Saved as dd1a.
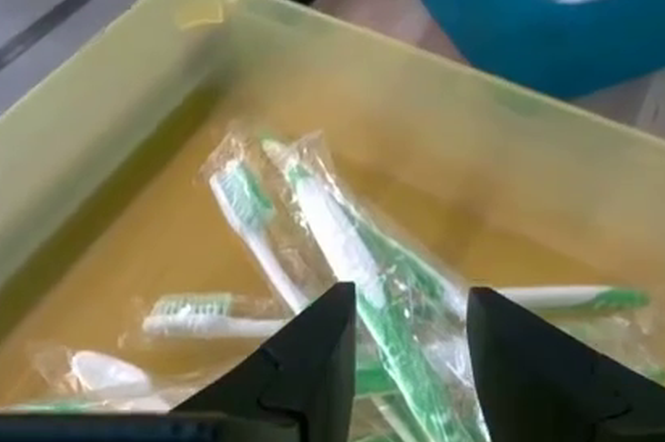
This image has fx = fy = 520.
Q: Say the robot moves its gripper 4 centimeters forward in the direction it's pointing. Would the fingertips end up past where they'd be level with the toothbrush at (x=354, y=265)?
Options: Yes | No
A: No
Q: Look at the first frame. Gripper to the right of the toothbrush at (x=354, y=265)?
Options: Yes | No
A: Yes
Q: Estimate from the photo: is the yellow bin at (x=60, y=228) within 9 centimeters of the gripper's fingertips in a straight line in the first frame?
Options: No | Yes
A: No
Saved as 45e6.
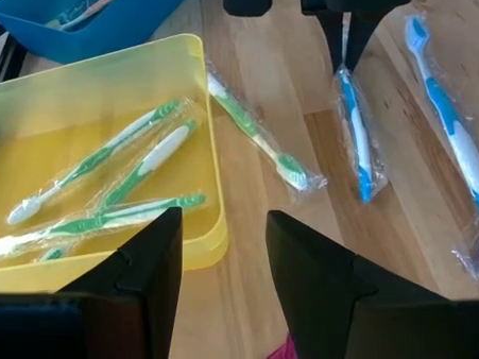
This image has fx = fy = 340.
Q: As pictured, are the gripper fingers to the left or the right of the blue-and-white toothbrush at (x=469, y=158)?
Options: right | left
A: left
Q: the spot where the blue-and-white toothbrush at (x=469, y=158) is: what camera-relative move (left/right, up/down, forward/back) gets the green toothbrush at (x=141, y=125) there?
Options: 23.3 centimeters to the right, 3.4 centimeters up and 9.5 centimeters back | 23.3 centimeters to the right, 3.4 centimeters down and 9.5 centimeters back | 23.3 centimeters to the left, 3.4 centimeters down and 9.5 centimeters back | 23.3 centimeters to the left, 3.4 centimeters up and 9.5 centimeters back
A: 23.3 centimeters to the right, 3.4 centimeters down and 9.5 centimeters back
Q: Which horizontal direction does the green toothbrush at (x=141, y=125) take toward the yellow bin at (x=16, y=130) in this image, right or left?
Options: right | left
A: left
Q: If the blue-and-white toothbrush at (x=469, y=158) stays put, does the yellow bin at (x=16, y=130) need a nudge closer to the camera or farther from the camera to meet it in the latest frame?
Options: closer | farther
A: closer
